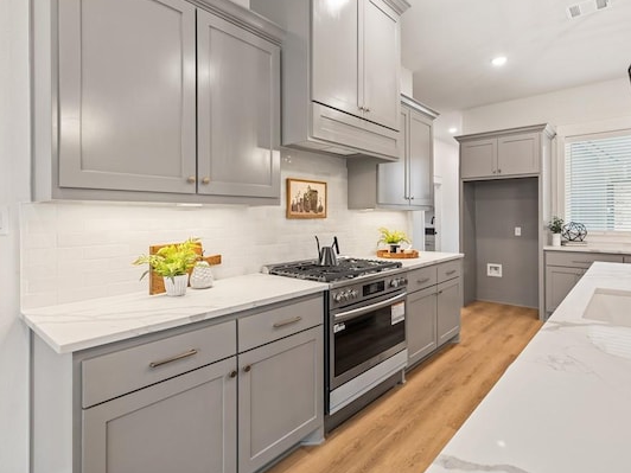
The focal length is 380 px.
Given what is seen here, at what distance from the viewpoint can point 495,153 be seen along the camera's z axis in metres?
4.89

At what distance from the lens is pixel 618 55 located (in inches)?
151

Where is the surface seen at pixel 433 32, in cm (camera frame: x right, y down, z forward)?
(111, -190, 349)

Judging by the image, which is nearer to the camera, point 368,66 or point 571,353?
point 571,353

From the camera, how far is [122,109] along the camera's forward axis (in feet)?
5.46

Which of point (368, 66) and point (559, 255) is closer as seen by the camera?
point (368, 66)

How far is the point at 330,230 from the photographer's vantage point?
3.25 metres

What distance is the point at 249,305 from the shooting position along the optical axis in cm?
177

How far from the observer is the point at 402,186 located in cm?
356

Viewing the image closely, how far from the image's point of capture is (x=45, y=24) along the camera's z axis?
4.98ft

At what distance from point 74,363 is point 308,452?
138 centimetres

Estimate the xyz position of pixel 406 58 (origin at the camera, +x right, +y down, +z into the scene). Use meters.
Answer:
(0.98, -1.91, 4.05)

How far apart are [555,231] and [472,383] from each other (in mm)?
2755

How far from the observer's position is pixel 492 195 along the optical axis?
5388mm

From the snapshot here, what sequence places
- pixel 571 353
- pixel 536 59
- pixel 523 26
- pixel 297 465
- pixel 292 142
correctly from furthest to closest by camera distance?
pixel 536 59
pixel 523 26
pixel 292 142
pixel 297 465
pixel 571 353

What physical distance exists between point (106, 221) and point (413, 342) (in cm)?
232

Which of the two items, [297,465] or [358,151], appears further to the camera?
[358,151]

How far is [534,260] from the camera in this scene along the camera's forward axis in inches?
199

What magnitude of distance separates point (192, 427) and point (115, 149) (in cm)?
119

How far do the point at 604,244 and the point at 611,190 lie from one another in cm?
68

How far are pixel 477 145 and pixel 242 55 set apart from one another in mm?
3940

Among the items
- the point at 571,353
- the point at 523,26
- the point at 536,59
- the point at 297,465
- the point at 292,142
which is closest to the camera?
the point at 571,353

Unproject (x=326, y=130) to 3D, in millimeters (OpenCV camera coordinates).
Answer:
(76, -668, 2412)
